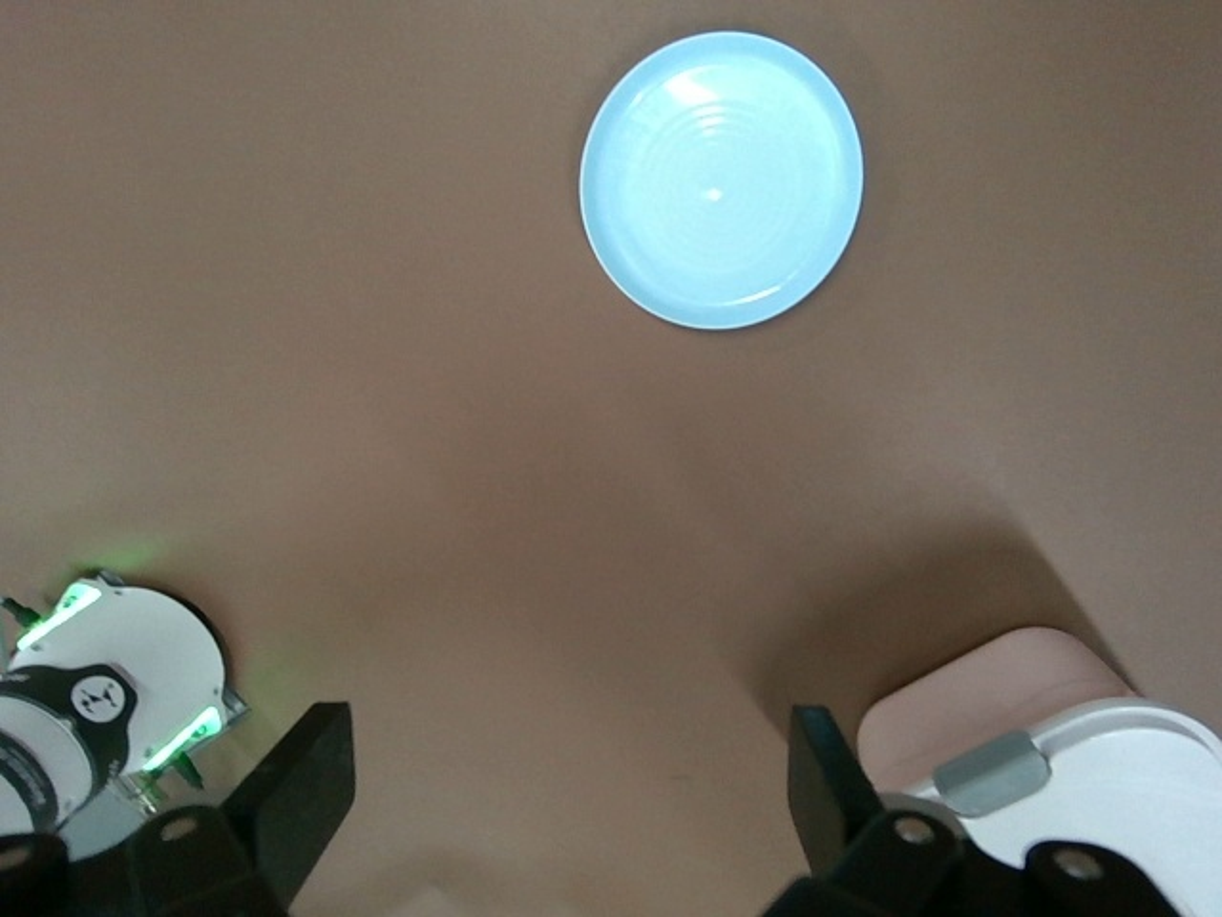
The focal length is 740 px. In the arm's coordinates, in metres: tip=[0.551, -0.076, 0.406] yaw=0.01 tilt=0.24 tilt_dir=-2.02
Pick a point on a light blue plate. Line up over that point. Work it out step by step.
Light blue plate: pixel (722, 151)
Spot straight below the gripper: (662, 382)
Error right in the picture ≈ 0.041 m
Error up in the picture ≈ 0.159 m
Picture right, in the arm's axes = (cos(yaw), sin(yaw)) = (cos(0.01), sin(0.01)) = (1.000, 0.010)
Picture up, in the arm's axes = (-sin(yaw), cos(yaw)) = (-0.010, 1.000)
Move = error right * picture right + error up * picture up = 0.041 * (1.000, 0.010) + 0.159 * (-0.010, 1.000) = (0.039, 0.159) m
Goal = tip + move = (0.551, -0.076) + (0.039, 0.159) = (0.590, 0.083) m
Length of the move = sqrt(0.039^2 + 0.159^2) = 0.164 m
Lined up before moving (within 0.02 m)? 0.164 >= 0.02, so no
